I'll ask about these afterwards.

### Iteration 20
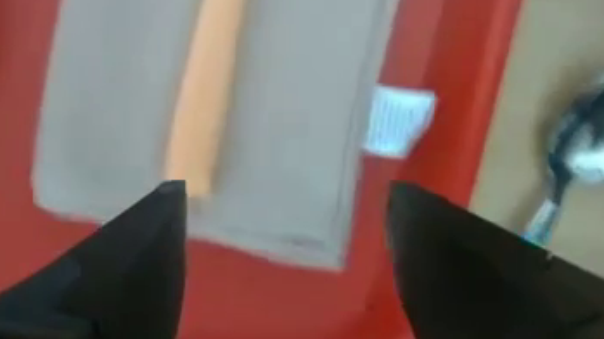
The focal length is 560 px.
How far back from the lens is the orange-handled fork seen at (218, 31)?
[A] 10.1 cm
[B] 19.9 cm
B


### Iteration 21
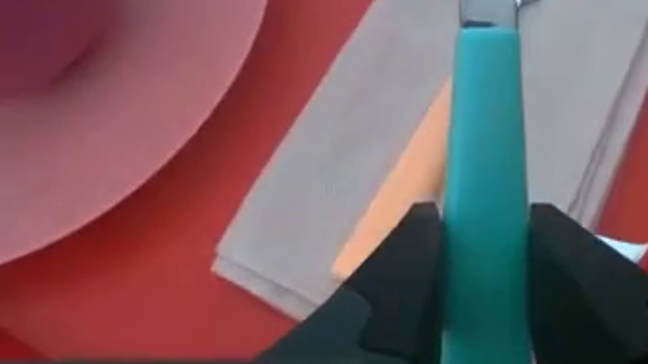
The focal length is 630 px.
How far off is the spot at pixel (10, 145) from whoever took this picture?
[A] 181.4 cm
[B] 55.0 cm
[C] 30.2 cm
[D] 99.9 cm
C

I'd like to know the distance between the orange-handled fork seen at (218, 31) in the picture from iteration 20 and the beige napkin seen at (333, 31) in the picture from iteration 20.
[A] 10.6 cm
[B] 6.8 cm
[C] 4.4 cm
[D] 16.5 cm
C

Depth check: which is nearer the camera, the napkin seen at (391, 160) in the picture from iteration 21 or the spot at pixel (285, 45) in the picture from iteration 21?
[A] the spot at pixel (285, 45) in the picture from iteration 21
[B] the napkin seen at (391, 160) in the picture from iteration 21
B


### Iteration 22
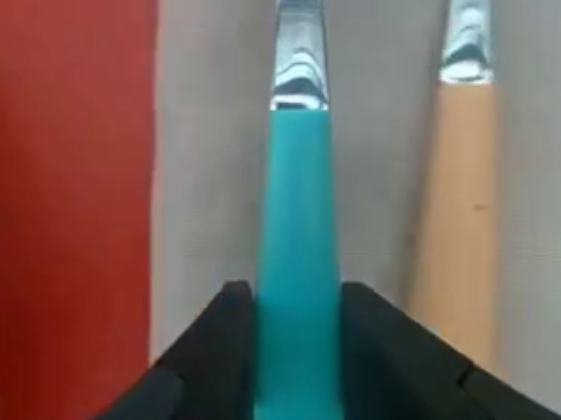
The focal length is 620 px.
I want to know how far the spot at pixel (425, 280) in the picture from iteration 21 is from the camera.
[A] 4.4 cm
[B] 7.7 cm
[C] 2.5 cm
B


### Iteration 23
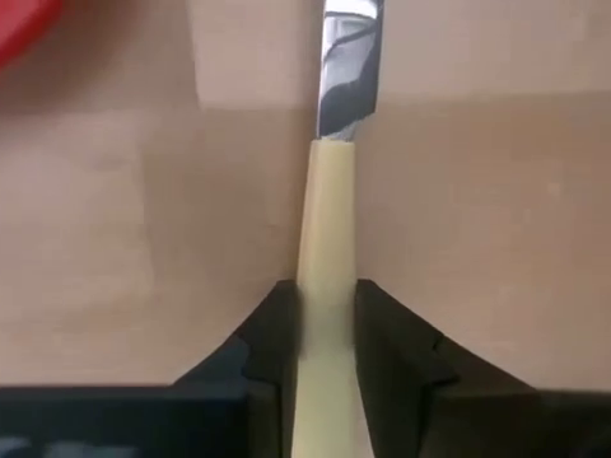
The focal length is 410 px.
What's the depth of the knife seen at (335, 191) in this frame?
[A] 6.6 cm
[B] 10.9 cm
B

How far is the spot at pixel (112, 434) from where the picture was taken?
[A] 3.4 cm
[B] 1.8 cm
A

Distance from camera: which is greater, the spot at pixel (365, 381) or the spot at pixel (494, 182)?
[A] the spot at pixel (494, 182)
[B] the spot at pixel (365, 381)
A

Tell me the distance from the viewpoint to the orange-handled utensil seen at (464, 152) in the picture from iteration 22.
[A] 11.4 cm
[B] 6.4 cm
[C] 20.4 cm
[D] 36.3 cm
A

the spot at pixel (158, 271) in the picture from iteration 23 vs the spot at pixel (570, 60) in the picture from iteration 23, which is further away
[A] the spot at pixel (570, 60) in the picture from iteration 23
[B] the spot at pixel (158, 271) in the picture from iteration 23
A

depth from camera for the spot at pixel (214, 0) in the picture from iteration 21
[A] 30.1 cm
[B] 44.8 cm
A

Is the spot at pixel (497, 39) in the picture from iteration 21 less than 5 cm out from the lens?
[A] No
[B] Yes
A

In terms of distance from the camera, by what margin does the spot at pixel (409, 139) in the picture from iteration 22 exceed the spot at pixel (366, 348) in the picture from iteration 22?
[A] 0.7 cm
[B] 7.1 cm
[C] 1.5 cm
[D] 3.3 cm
D

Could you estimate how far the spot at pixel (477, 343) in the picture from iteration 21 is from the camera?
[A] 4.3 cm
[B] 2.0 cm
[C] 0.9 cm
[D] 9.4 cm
D

